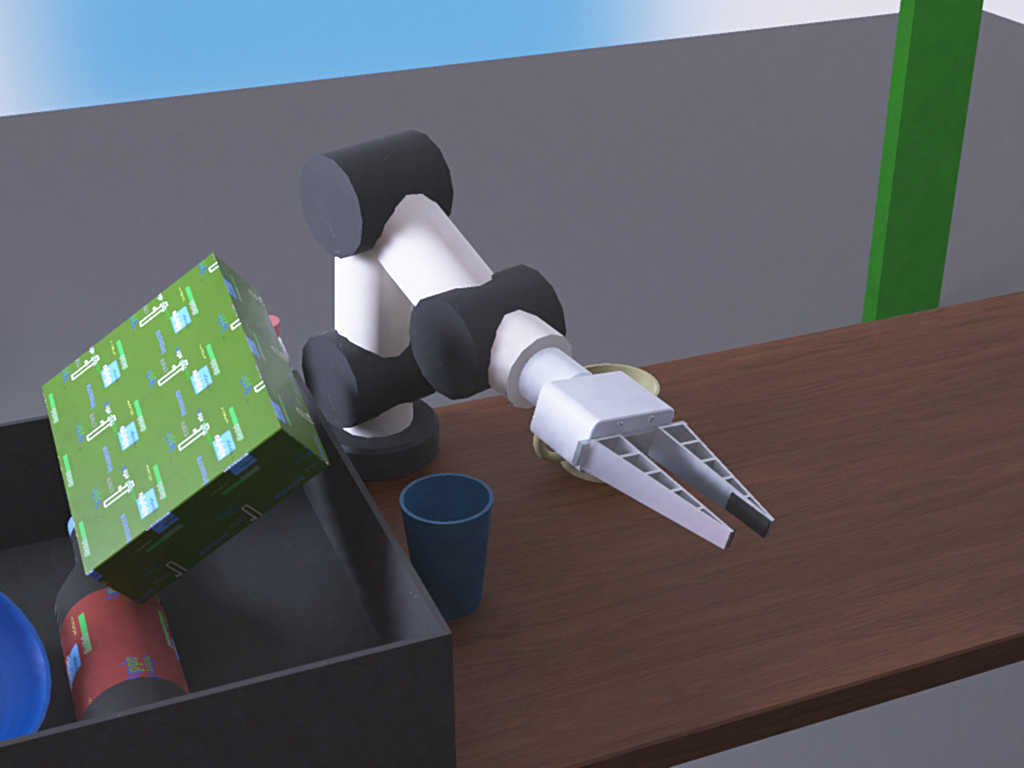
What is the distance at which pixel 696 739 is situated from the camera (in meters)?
1.032

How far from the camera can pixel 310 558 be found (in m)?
1.212

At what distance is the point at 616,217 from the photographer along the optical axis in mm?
4427

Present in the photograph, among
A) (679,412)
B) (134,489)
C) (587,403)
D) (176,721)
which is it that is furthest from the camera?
(679,412)

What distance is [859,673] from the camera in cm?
108.2

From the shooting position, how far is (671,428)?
3.654 ft

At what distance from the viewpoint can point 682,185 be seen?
4.671m

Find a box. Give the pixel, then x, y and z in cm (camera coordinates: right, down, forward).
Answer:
(179, 431), at (-23.6, 3.4, 102.3)

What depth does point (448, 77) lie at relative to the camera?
577.5cm

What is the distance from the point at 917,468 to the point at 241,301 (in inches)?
25.55

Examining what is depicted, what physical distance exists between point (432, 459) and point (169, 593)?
0.947 feet

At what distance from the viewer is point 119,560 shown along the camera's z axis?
100.0 cm

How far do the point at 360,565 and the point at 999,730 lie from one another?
1616 millimetres

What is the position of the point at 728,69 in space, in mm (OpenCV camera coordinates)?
(879, -1277, 5855)

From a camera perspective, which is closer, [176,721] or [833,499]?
[176,721]

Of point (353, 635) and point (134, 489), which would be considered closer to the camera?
point (134, 489)

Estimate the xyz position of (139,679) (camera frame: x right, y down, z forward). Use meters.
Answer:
(-0.248, 0.197, 0.959)

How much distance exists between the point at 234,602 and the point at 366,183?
356 mm
